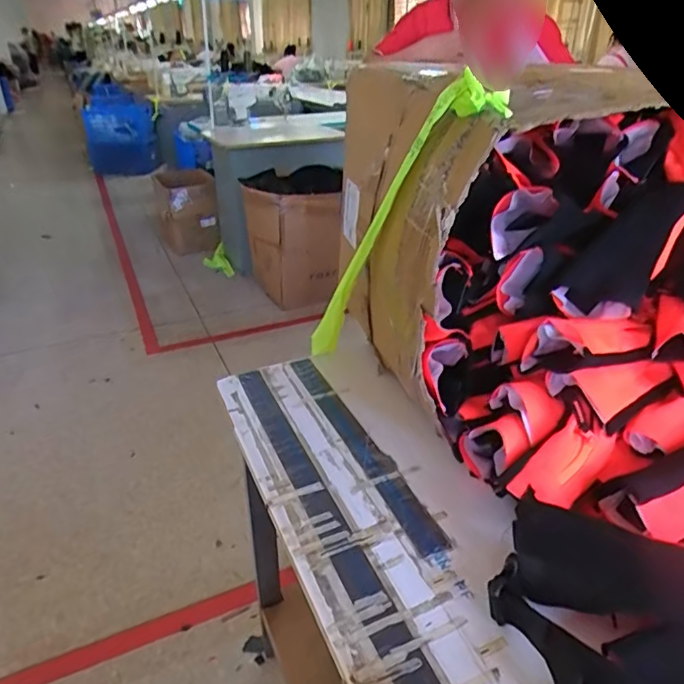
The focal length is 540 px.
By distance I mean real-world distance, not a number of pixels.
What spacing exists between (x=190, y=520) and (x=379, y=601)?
1.177 meters

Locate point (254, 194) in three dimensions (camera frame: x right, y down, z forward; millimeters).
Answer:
(-405, -680, 2481)

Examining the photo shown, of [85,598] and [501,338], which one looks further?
[85,598]

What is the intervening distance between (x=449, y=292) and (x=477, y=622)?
1.145 feet

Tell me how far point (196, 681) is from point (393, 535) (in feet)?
2.826

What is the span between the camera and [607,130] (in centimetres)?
66.7

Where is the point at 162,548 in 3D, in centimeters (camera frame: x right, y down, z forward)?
(-49.5, 57.0, 148.2)

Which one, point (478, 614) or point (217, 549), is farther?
point (217, 549)

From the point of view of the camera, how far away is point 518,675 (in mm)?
483

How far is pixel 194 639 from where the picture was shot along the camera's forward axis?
1267 millimetres

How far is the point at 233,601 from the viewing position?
134.0 cm

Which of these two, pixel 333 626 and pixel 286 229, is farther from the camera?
pixel 286 229

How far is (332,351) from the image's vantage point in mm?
968

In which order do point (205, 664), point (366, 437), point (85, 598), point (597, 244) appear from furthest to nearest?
point (85, 598)
point (205, 664)
point (366, 437)
point (597, 244)

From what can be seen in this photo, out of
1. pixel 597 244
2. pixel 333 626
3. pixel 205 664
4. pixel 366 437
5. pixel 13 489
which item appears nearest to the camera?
pixel 333 626

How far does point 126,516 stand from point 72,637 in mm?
350

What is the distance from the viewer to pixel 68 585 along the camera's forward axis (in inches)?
54.72

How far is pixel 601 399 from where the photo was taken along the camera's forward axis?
0.595 meters

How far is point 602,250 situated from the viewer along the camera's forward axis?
0.634m

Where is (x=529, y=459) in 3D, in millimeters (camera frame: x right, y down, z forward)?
(204, 128, 585)

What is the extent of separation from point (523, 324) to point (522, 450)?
0.527 ft

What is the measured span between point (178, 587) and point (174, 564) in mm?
71

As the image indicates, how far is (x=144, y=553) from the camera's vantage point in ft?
4.787
